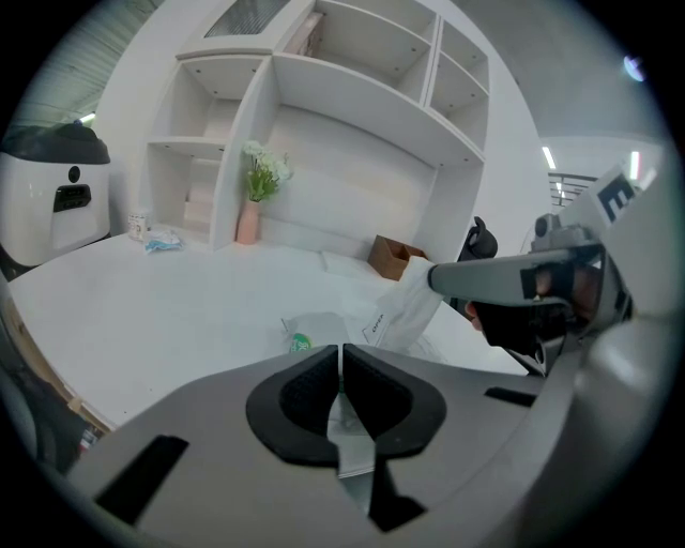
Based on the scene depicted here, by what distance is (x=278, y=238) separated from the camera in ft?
1.806

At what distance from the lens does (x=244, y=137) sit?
0.930 ft

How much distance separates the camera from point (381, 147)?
1.672ft

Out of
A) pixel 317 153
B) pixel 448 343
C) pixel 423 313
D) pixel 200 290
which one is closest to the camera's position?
pixel 423 313

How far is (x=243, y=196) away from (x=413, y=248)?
59.6cm

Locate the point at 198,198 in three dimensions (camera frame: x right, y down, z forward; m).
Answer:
(-0.515, -0.266, 0.445)

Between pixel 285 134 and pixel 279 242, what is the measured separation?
0.384 metres

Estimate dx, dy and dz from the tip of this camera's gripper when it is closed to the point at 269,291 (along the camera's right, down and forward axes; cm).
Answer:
(-12.4, -2.0, 14.2)

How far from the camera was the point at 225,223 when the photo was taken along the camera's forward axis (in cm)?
34.5

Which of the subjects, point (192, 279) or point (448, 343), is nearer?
point (192, 279)

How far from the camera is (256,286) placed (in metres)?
0.251

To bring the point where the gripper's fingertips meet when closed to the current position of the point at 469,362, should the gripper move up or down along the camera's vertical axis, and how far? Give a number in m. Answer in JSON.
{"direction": "down", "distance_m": 0.104}

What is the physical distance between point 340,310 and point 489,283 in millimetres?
214

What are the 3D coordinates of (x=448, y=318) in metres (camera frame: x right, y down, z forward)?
(0.281, 0.121, 0.363)

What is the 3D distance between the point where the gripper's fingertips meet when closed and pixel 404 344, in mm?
59

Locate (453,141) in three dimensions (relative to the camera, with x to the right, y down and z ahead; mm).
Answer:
(343, -395, 350)

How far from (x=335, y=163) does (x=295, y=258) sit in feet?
1.201

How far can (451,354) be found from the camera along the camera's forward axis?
8.78 inches

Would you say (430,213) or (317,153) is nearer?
(317,153)

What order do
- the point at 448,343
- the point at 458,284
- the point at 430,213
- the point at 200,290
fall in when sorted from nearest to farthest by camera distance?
the point at 458,284
the point at 200,290
the point at 448,343
the point at 430,213

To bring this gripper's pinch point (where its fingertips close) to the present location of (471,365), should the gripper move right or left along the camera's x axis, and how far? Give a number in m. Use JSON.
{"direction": "right", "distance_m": 0.214}

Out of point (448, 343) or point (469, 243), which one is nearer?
point (448, 343)

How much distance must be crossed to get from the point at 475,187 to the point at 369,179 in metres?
0.371

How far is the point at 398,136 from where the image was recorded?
447 mm

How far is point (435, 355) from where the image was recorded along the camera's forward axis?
0.212m

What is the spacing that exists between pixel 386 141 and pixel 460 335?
67.6 centimetres

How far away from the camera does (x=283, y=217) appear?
0.535m
